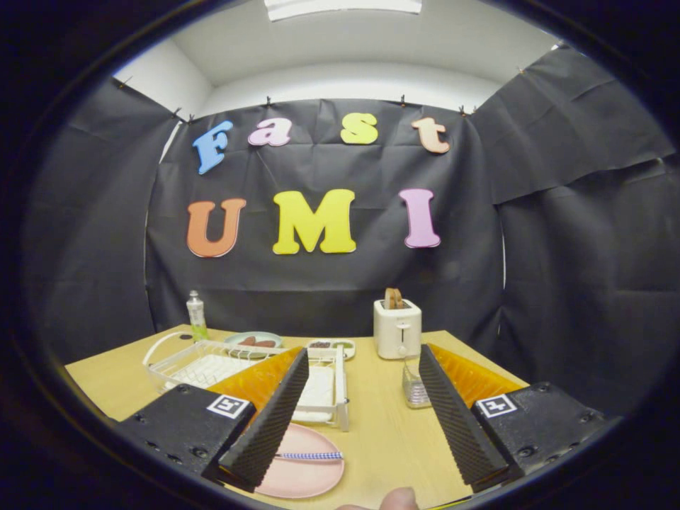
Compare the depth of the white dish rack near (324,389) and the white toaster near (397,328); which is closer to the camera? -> It looks like the white dish rack is nearer.
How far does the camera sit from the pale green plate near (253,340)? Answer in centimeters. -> Around 69 centimeters.
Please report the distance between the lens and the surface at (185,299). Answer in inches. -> Roughly 35 inches.
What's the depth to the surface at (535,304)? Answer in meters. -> Estimated at 0.64 meters.
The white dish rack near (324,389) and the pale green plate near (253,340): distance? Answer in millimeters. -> I get 385 millimeters.
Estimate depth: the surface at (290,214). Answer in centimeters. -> 95 centimeters or so.
